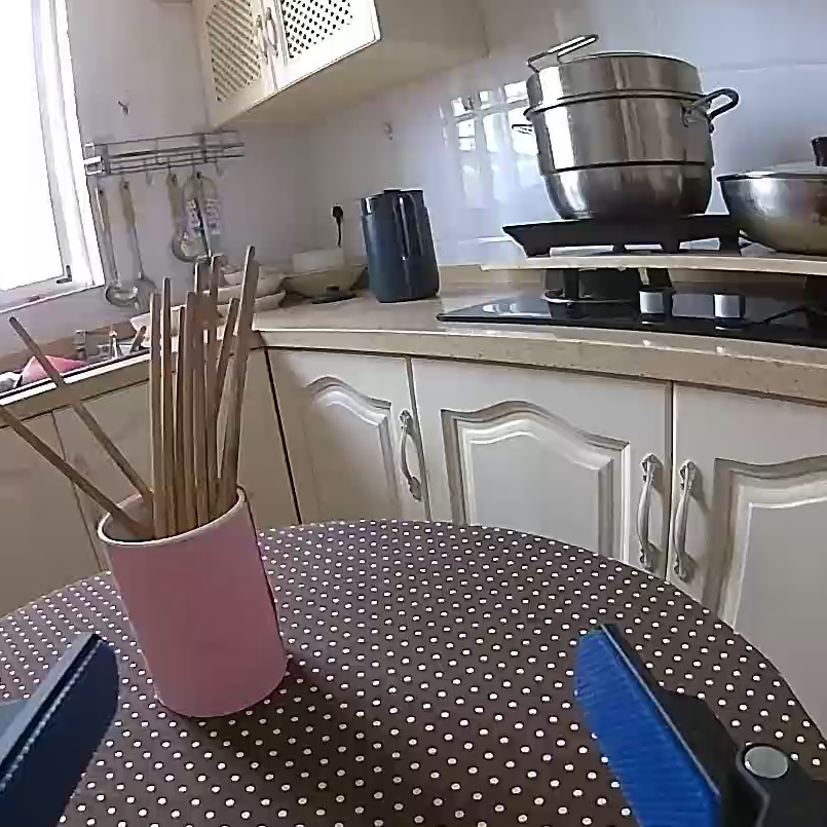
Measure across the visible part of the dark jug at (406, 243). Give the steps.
Actual size ≈ 14.0 cm
Opposite edges: (365, 248), (433, 240)
Size in pixels = √((433 - 365)² + (248 - 240)²) = 68 px
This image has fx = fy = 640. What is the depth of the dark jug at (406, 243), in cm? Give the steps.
Depth = focal length · actual size / size in pixels = 640 · 14.0 / 68 = 131.8 cm
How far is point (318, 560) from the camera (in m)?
0.48
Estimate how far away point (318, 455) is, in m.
1.22
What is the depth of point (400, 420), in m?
0.99
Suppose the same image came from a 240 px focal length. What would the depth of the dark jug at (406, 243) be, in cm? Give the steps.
Depth = focal length · actual size / size in pixels = 240 · 14.0 / 68 = 49.4 cm
